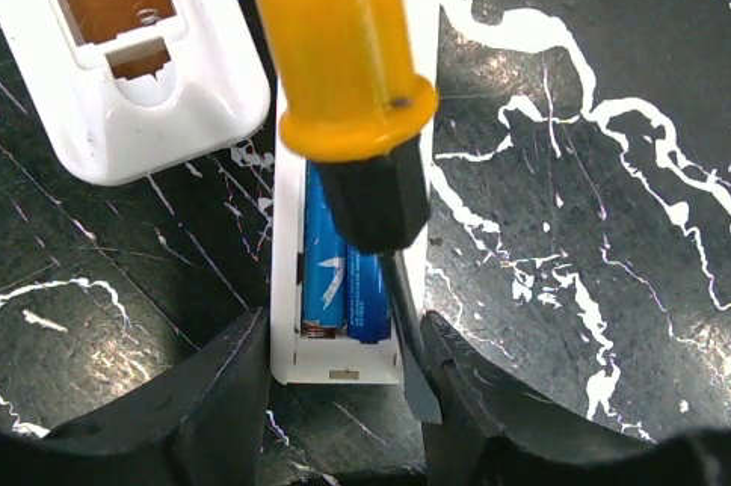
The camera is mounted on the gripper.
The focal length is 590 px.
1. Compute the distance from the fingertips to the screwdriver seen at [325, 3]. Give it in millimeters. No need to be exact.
102 mm
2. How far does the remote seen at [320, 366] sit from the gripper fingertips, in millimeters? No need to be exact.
14 mm
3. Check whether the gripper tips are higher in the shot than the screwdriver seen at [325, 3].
no
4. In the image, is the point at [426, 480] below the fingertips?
yes
